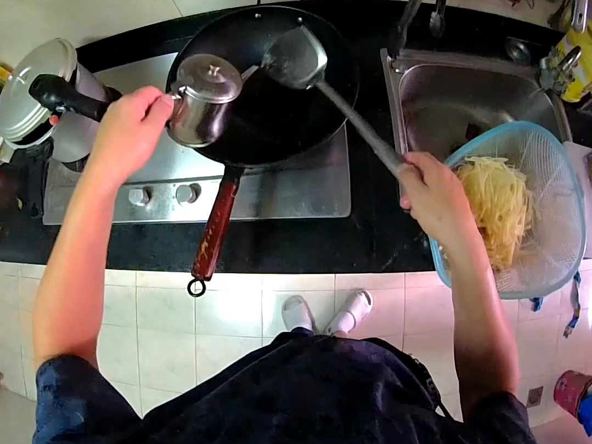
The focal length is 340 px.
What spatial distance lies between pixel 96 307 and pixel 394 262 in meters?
0.527

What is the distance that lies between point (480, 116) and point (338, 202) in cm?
52.1

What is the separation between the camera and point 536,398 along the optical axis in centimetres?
112.4

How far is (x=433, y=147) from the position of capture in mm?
858

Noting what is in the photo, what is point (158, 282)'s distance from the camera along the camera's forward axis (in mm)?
1409

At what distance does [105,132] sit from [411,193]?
0.345 metres

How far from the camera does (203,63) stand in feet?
1.195

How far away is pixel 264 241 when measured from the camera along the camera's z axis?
0.647 meters

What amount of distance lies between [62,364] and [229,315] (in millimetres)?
1127

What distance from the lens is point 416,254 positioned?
0.639m

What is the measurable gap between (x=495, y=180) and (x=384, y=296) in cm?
86.4

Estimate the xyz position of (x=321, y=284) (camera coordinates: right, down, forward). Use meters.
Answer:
(0.109, 0.254, 1.373)

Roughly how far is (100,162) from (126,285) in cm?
131.3

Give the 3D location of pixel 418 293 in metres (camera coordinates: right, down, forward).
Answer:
(0.518, 0.289, 1.322)

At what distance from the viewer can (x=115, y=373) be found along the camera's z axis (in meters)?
1.320

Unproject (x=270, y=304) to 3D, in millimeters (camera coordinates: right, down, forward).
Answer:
(-100, 338, 1351)

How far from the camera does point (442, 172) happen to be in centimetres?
35.5

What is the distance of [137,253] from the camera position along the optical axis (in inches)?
26.49
